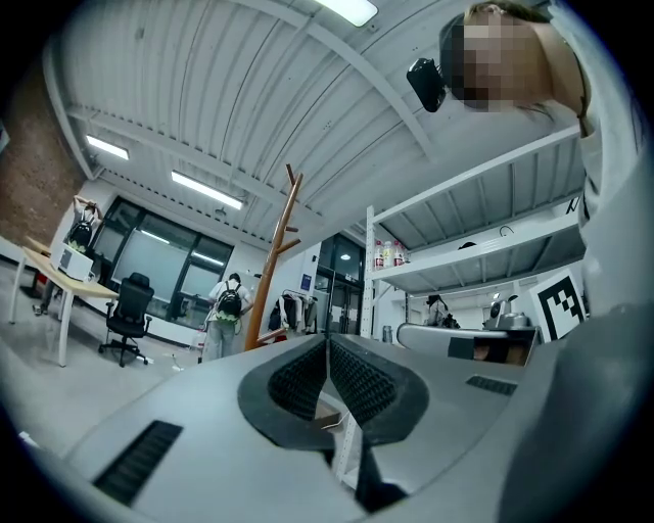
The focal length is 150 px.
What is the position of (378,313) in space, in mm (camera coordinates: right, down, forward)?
(2078, 2119, 5877)

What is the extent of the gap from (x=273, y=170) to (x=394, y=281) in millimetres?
2064

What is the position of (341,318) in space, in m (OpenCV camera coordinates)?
(0.503, 1.965, 5.061)

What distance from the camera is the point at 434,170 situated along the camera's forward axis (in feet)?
4.683

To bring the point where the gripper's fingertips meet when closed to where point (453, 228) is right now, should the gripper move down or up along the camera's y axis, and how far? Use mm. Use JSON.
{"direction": "up", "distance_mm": 307}

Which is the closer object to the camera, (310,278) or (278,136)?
(278,136)

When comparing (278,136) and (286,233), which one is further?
(286,233)

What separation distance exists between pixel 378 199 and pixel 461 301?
12.914ft

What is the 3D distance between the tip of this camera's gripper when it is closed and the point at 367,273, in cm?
84.7

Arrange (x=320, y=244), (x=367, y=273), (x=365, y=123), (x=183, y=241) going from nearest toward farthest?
1. (x=367, y=273)
2. (x=365, y=123)
3. (x=183, y=241)
4. (x=320, y=244)

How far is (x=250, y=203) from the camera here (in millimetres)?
2565

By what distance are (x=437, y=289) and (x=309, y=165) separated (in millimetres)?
2000

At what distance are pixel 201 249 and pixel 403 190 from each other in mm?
4319

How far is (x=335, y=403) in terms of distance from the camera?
4.559 ft

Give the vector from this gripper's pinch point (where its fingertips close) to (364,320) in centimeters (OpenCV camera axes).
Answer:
(20.1, 28.1, 71.0)

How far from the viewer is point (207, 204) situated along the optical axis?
2.657 meters

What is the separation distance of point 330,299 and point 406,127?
15.216ft

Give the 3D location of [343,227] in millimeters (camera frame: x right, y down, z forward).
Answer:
(287, -573, 2592)

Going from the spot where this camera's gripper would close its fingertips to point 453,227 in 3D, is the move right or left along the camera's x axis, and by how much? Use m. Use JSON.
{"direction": "right", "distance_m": 0.969}

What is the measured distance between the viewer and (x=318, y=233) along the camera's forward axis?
2.835 m

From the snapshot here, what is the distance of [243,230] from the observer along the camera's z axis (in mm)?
3471

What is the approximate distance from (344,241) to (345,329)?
3280 millimetres

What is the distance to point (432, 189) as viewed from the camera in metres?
0.784

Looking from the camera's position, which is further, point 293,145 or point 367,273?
point 293,145

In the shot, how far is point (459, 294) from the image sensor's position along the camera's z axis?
359.0cm

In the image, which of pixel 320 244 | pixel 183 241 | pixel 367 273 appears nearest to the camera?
pixel 367 273

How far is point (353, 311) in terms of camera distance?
5457 mm
